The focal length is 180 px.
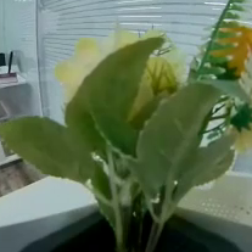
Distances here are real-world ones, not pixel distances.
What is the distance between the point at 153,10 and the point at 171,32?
0.253 feet

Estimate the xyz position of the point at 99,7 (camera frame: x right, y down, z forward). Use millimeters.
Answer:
(-94, -385, 535)

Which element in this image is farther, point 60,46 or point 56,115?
point 56,115

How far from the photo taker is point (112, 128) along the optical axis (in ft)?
0.26

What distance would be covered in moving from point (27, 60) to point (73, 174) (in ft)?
4.44

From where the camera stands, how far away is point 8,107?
82.98 inches

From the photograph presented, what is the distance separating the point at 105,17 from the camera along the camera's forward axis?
0.53 metres

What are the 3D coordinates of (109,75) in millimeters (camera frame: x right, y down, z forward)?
(-7, -21, 74)

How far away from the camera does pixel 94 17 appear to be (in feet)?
1.85

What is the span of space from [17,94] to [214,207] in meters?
1.82

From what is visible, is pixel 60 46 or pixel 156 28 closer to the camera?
pixel 156 28

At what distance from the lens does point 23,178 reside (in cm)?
139.3

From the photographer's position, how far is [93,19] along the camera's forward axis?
22.49 inches

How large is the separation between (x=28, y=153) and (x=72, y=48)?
0.73 metres

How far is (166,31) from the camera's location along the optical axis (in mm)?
396

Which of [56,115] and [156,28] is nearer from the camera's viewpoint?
[156,28]

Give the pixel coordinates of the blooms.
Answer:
(158,90)

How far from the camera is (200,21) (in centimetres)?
33.1
